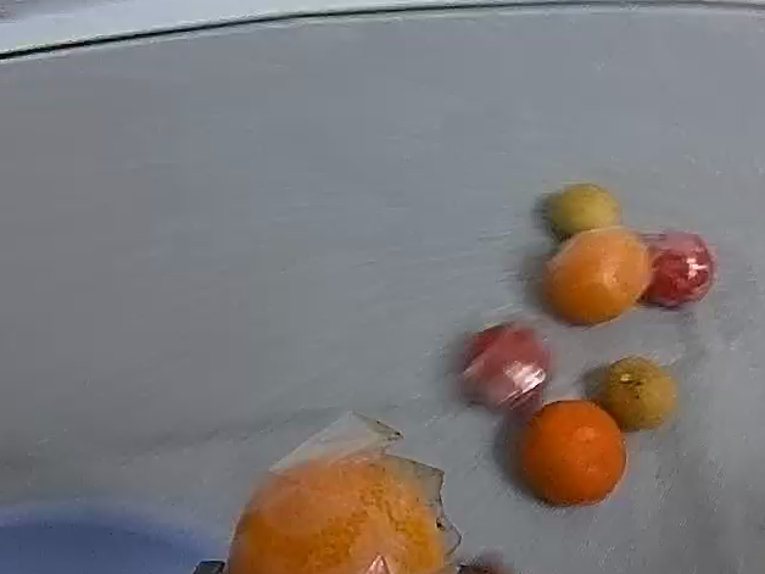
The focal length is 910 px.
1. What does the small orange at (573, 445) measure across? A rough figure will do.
About 37 mm.
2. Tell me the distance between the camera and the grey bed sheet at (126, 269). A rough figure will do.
Looks like 344 mm.
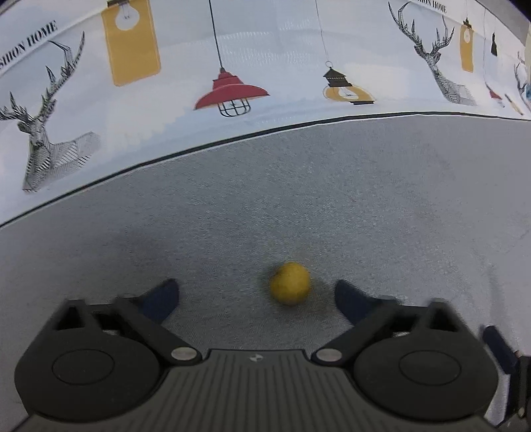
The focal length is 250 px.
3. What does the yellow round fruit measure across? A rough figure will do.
About 25 mm.
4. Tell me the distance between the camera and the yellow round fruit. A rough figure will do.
Looks like 149 mm.
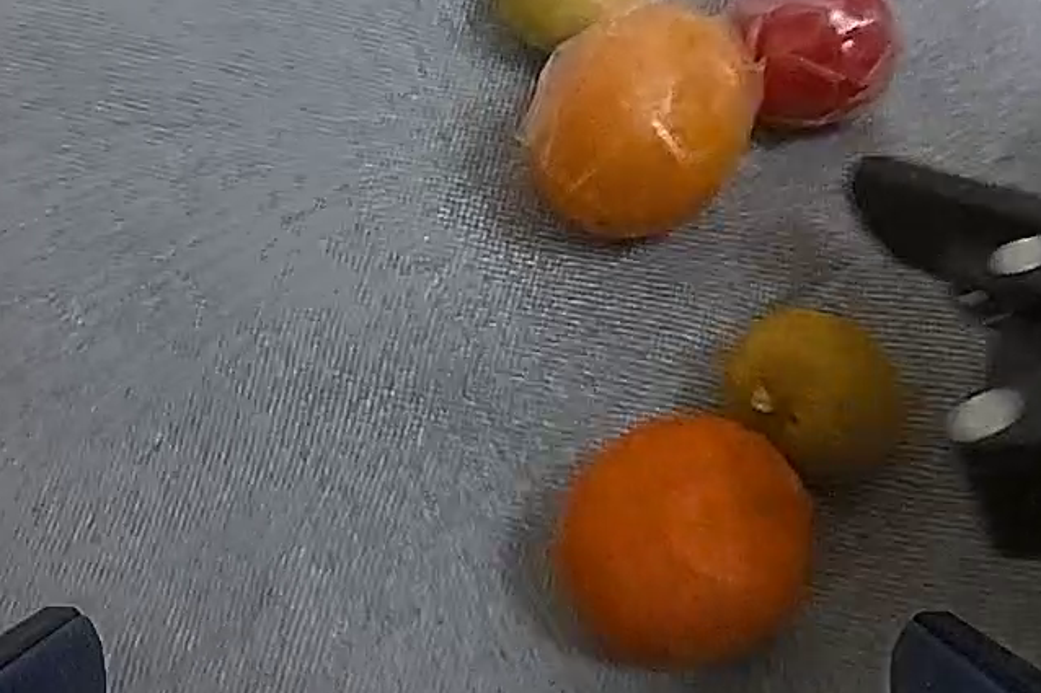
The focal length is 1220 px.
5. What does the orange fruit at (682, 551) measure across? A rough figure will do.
About 35 mm.
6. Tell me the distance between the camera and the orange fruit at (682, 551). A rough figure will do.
Looks like 159 mm.
